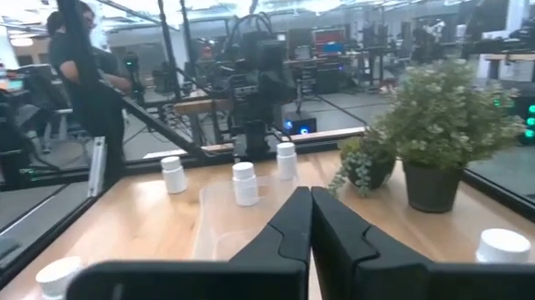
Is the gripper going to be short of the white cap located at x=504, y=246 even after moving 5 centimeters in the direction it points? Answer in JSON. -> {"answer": true}
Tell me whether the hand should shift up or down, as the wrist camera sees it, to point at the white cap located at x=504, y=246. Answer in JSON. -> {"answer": "down"}
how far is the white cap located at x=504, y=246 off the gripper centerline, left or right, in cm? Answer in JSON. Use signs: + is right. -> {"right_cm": 18.8}
